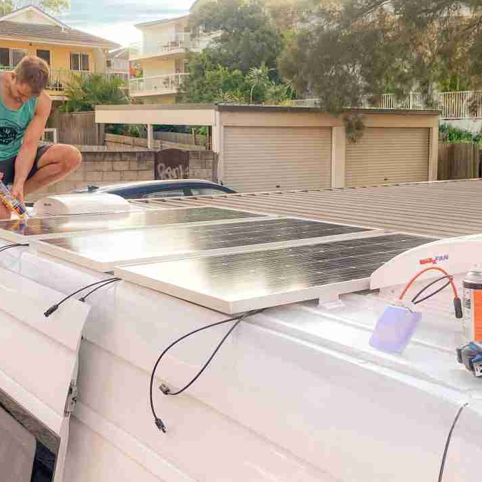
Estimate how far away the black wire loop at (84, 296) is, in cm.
198.0
